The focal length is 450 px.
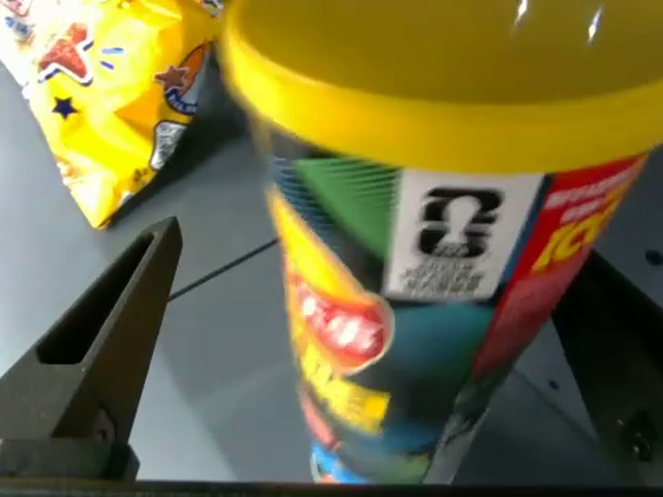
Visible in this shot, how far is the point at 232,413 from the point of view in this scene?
0.237m

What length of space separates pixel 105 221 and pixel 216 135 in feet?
0.434

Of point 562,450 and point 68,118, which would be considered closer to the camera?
point 562,450

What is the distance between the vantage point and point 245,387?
0.811ft

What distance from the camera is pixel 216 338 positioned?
0.882ft

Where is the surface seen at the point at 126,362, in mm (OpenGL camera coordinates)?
(-41, -23, -89)

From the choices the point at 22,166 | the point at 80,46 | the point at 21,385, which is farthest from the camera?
the point at 22,166

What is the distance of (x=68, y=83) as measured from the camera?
307mm

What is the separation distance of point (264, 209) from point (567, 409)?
9.21 inches

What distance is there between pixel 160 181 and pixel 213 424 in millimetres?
215

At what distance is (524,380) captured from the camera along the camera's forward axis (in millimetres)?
249

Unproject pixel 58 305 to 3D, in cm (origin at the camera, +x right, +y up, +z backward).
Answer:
(-17.4, -3.7, -28.4)

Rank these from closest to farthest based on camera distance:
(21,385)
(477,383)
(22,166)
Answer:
(21,385) < (477,383) < (22,166)

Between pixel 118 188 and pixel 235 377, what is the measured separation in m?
0.173

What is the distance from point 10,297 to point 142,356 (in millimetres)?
256

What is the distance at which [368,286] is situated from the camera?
2.81 inches

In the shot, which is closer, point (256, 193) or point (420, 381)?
point (420, 381)

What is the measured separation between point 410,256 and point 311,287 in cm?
2.3

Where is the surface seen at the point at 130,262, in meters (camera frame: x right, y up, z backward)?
(-0.045, -0.003, -0.101)

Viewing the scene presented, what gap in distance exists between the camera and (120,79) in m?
0.305

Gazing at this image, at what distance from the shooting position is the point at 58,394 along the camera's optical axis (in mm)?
70

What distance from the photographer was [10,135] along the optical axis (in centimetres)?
42.9

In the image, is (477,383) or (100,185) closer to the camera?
(477,383)
